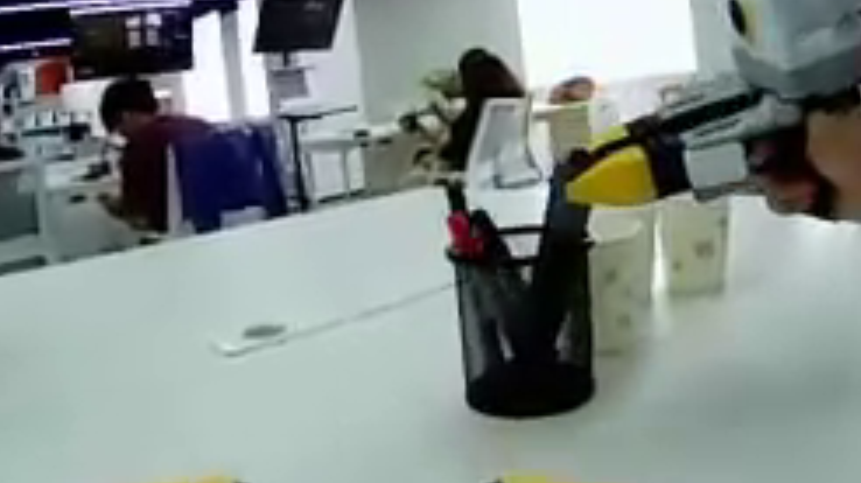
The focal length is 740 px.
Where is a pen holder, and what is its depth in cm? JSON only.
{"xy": [523, 309], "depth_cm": 39.4}
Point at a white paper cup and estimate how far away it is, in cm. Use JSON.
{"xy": [694, 225], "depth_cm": 55.8}
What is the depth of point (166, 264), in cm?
98.8
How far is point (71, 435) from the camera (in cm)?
43.9
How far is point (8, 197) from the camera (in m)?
2.59
